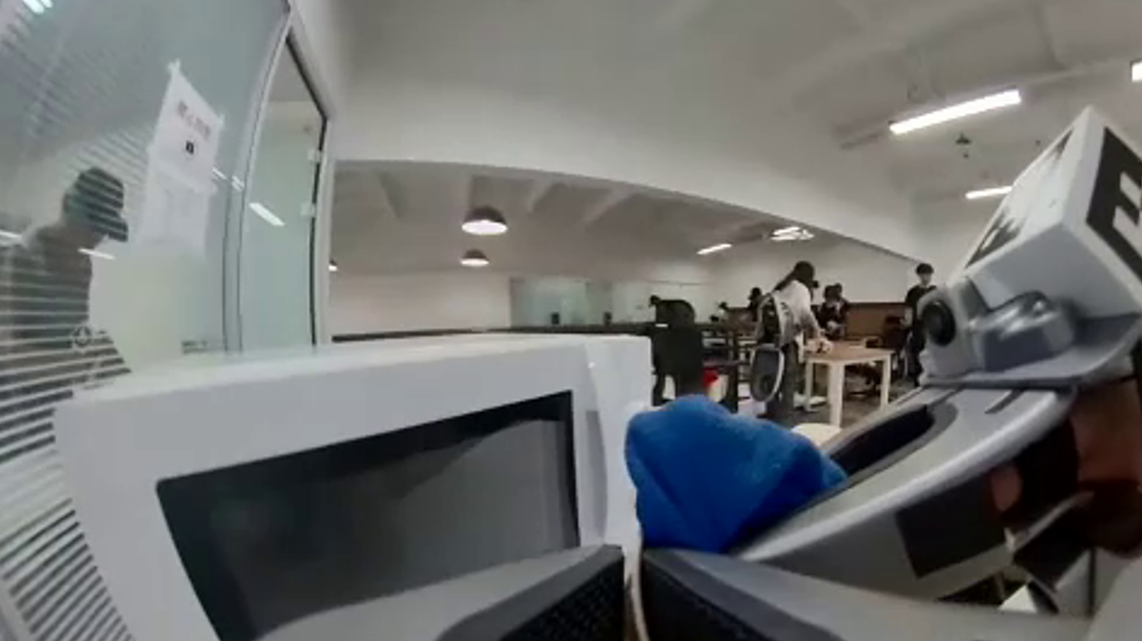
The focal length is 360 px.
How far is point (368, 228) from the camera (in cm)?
335.9
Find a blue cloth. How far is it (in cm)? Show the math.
Position in the image: (712, 472)
Opposite edges: (638, 497), (801, 437)
Apparent span = √((801 − 638)² + (497 − 437)²) = 174 px
True span ≈ 5.1 cm
Depth = focal length × true span / apparent span = 360 × 5.1 / 174 = 10.6 cm
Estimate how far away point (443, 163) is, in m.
2.059
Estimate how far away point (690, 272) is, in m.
4.720
